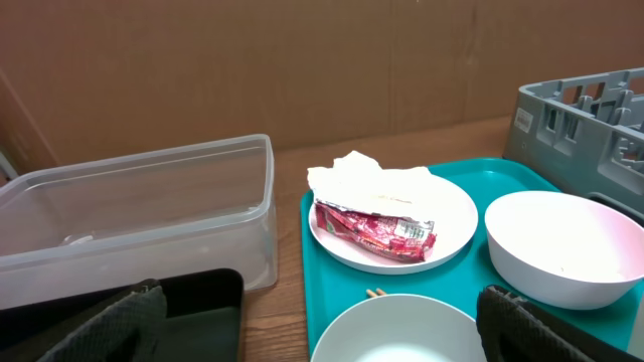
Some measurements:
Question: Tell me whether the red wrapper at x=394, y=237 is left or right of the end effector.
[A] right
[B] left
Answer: A

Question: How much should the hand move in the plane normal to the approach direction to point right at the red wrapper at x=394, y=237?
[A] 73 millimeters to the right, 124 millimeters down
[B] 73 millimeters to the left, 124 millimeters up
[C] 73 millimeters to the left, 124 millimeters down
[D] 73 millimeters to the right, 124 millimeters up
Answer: A

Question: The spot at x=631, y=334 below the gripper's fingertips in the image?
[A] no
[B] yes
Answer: B

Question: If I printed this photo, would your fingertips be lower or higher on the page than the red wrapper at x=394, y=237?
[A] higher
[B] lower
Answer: B

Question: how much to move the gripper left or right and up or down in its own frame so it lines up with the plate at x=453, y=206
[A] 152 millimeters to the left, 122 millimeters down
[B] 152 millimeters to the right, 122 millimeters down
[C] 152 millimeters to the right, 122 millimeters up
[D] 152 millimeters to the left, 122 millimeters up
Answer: B

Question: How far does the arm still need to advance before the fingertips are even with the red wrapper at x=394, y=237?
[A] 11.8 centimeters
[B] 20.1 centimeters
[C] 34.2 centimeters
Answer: B

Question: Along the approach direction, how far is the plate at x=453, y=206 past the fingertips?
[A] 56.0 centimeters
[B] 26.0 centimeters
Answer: B

